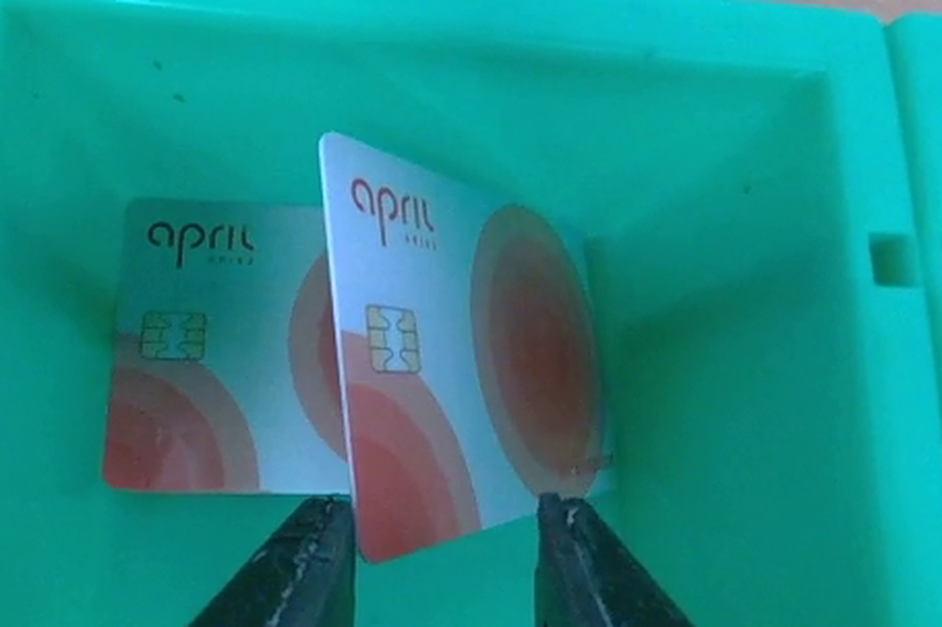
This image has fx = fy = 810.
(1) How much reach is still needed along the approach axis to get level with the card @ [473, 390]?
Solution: 2.6 centimeters
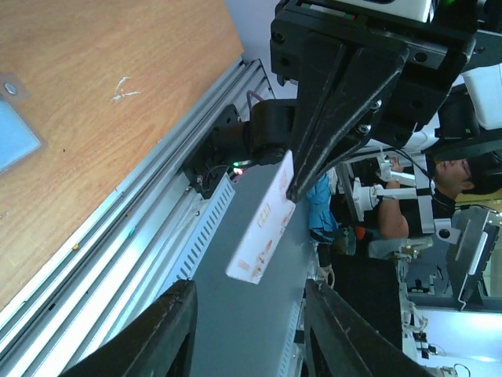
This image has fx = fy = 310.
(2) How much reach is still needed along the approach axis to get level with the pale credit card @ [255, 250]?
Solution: 3.3 centimeters
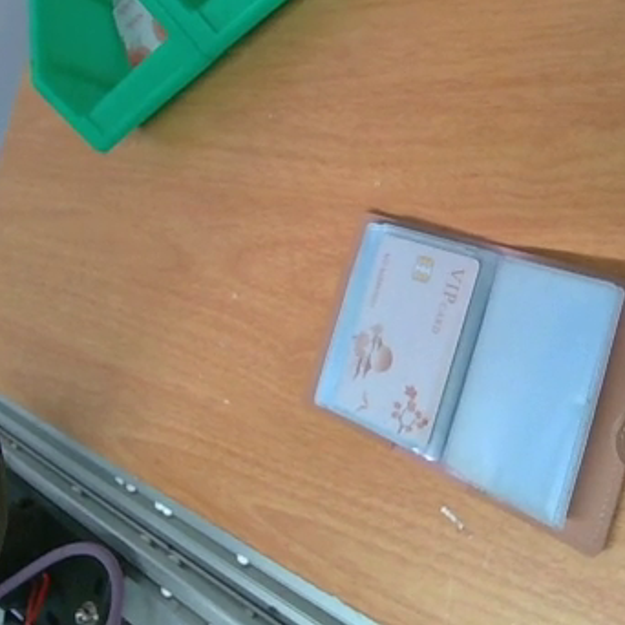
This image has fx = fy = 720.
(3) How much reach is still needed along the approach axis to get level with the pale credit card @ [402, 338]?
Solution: 20.2 centimeters
